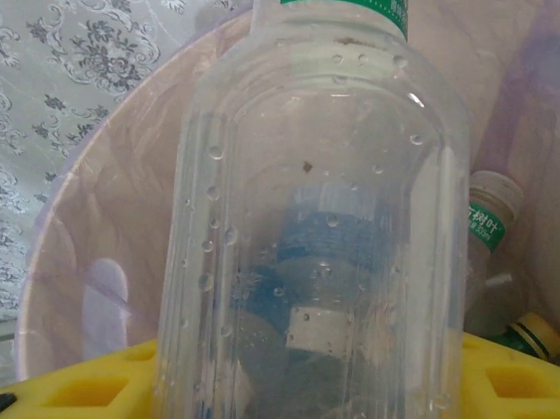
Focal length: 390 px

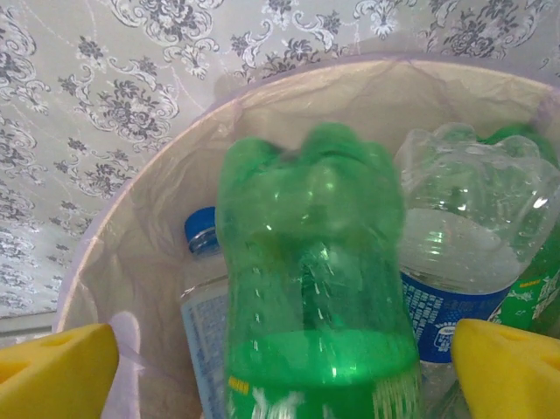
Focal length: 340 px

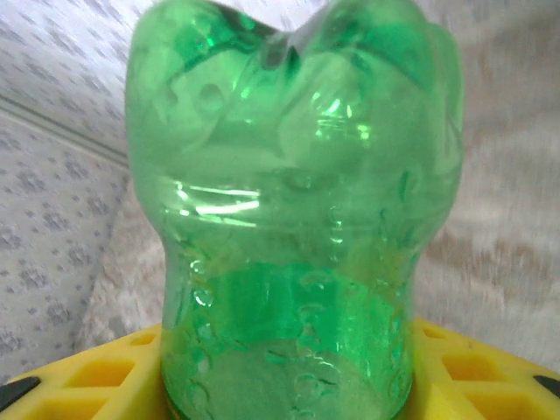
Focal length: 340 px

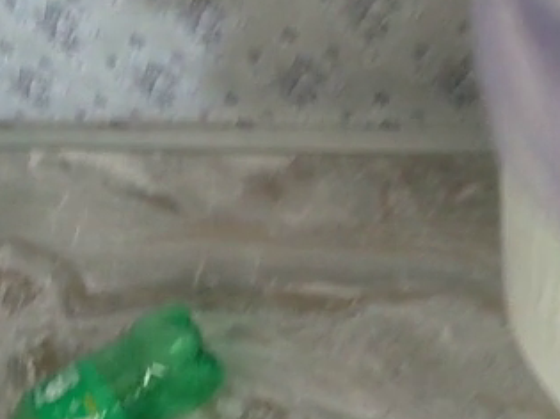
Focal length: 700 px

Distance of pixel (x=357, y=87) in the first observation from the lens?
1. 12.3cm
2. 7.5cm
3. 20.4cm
2.
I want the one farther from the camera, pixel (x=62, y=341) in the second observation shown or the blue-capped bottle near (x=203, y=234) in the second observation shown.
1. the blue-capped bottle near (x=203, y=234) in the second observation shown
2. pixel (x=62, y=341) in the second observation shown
1.
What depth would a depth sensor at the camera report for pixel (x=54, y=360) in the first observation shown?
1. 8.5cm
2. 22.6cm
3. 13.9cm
3.
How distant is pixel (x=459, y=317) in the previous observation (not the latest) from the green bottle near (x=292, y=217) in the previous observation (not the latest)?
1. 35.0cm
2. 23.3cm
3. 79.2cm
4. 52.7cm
2.
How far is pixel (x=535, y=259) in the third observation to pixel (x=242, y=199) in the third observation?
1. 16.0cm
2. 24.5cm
2.
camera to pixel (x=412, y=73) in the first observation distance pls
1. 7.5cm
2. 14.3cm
1.
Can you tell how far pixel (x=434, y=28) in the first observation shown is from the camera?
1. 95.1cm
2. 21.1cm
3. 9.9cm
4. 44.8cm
2.
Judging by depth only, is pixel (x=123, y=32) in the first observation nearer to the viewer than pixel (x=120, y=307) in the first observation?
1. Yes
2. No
2.
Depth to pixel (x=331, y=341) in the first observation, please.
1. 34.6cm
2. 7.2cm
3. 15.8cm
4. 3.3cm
2.
